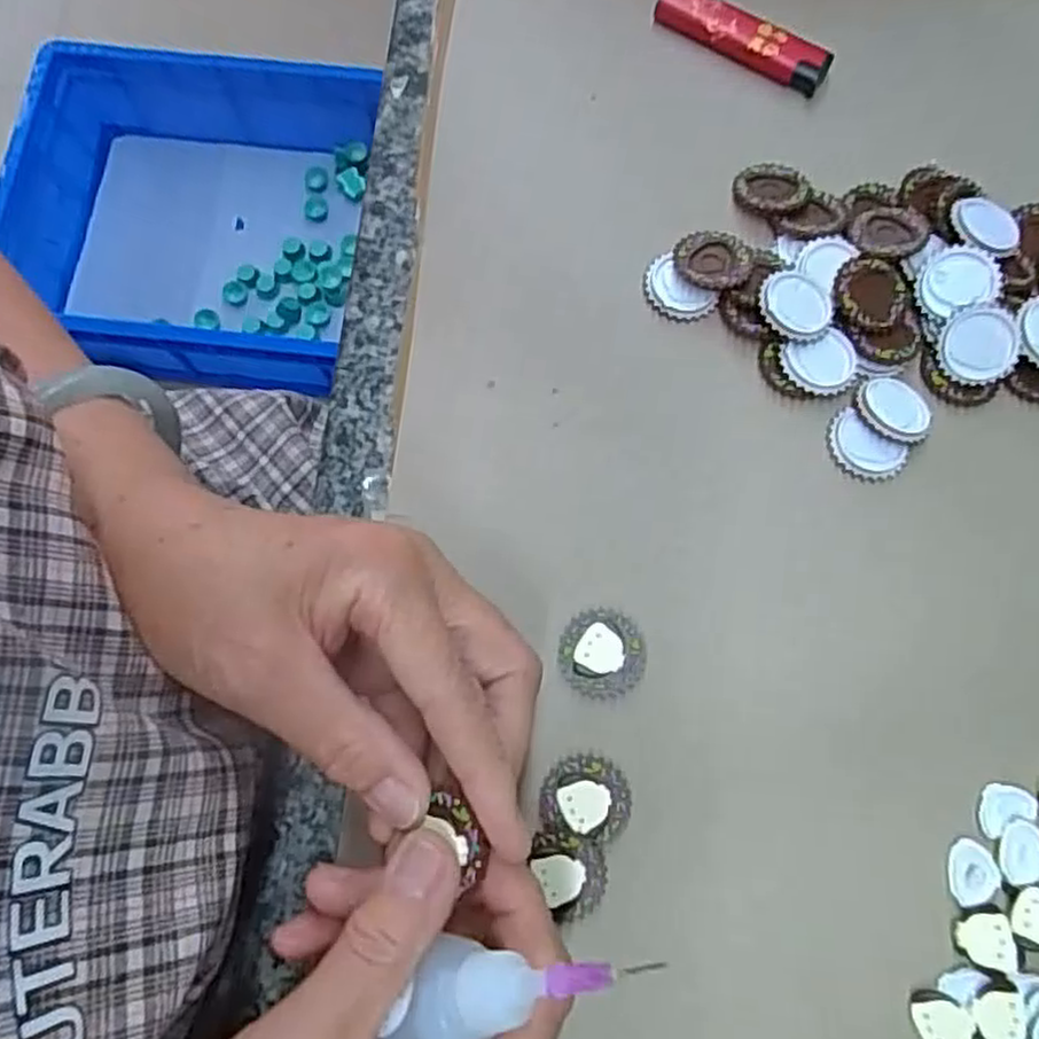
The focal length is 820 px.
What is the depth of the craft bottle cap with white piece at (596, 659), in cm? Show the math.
Opposite edges: (601, 607), (601, 700)
Actual span: about 3.1 cm
Span in the image = 700 - 607 = 93 px
Distance from the camera = focal length * actual span / span in the image = 820 * 3.1 / 93 = 27.3 cm
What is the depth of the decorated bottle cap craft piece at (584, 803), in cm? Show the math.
Opposite edges: (539, 798), (631, 798)
Actual span: about 3.0 cm
Span in the image = 631 - 539 = 92 px
Distance from the camera = focal length * actual span / span in the image = 820 * 3.0 / 92 = 26.7 cm
